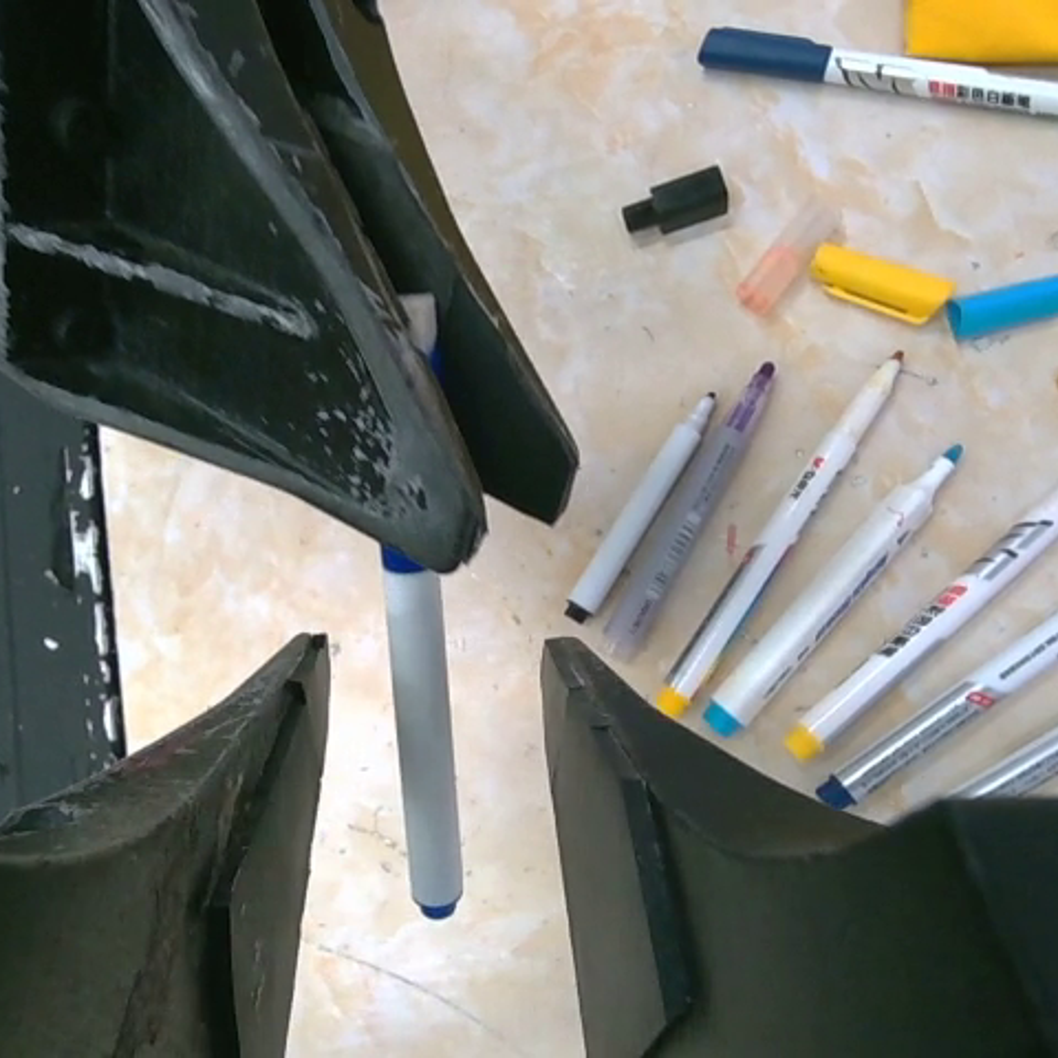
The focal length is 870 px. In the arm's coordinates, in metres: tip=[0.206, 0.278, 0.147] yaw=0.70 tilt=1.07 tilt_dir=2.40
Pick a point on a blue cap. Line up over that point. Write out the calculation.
Blue cap: at (1028, 303)
Spot straight below the gripper: (441, 653)
Error right in the image ≈ 0.148 m
Error up in the image ≈ 0.106 m
Image right, in the arm's axes = (cos(yaw), sin(yaw)) = (cos(0.70), sin(0.70)) = (0.765, 0.644)
Image up, in the arm's axes = (-sin(yaw), cos(yaw)) = (-0.644, 0.765)
Move = error right × image right + error up × image up = 0.148 × (0.765, 0.644) + 0.106 × (-0.644, 0.765) = (0.045, 0.176) m
Goal = tip + move = (0.206, 0.278) + (0.045, 0.176) = (0.251, 0.454) m
Length of the move = √(0.045² + 0.176²) = 0.182 m
Lined up before moving (within 0.02 m)? 0.182 ≥ 0.02, so no
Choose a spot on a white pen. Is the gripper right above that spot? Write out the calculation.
White pen: at (1048, 519)
Spot straight below the gripper: (441, 653)
Error right in the image ≈ 0.148 m
Error up in the image ≈ 0.042 m
Image right, in the arm's axes = (cos(yaw), sin(yaw)) = (cos(0.70), sin(0.70)) = (0.765, 0.644)
Image up, in the arm's axes = (-sin(yaw), cos(yaw)) = (-0.644, 0.765)
Move = error right × image right + error up × image up = 0.148 × (0.765, 0.644) + 0.042 × (-0.644, 0.765) = (0.086, 0.127) m
Goal = tip + move = (0.206, 0.278) + (0.086, 0.127) = (0.292, 0.405) m
Length of the move = √(0.086² + 0.127²) = 0.153 m
Lined up (within 0.02 m)? 0.153 ≥ 0.02, so no
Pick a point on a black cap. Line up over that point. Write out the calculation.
Black cap: at (691, 199)
Spot straight below the gripper: (441, 653)
Error right in the image ≈ 0.054 m
Error up in the image ≈ 0.152 m
Image right, in the arm's axes = (cos(yaw), sin(yaw)) = (cos(0.70), sin(0.70)) = (0.765, 0.644)
Image up, in the arm's axes = (-sin(yaw), cos(yaw)) = (-0.644, 0.765)
Move = error right × image right + error up × image up = 0.054 × (0.765, 0.644) + 0.152 × (-0.644, 0.765) = (-0.057, 0.151) m
Goal = tip + move = (0.206, 0.278) + (-0.057, 0.151) = (0.149, 0.429) m
Length of the move = √((-0.057)² + 0.151²) = 0.161 m
Lined up before moving (within 0.02 m)? 0.161 ≥ 0.02, so no
